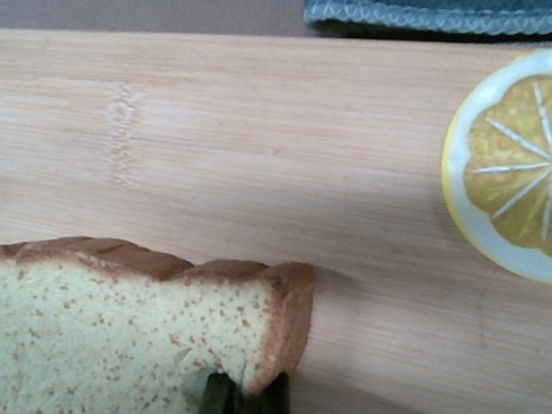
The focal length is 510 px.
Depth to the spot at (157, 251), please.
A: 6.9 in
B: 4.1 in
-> A
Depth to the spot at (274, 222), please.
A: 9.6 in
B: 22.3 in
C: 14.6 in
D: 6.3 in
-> D
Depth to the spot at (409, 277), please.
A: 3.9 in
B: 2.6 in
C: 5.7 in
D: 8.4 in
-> C
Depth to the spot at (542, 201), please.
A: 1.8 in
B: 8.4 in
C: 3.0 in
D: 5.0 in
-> D
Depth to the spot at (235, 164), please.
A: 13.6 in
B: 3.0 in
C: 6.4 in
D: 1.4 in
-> C
